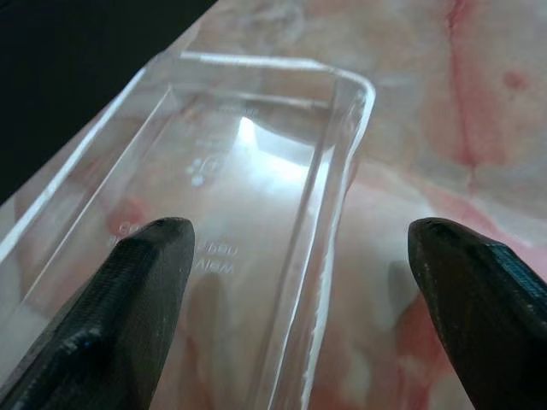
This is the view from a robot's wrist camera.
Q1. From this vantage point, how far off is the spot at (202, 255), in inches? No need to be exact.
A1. 5

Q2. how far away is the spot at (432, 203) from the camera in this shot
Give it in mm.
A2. 129

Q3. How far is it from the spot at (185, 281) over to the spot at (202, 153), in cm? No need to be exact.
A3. 7

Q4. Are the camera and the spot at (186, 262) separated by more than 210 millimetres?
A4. no

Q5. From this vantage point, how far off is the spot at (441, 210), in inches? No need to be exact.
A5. 5

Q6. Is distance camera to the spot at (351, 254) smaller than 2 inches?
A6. no

